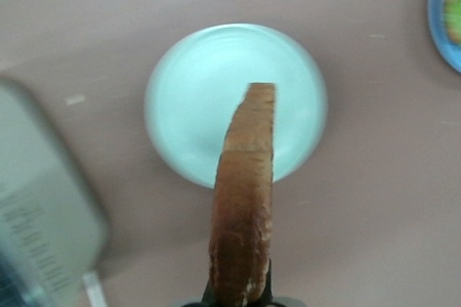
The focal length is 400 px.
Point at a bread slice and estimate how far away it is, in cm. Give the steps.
Location: (241, 222)
Opposite edges: (214, 194), (270, 198)
Span in the image = √((270 − 214)² + (198 − 194)²) = 56 px
True span ≈ 1.7 cm
Depth = focal length × true span / span in the image = 400 × 1.7 / 56 = 12.1 cm
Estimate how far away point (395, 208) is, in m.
0.553
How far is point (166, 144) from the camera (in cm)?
47.8
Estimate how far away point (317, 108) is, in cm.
48.9
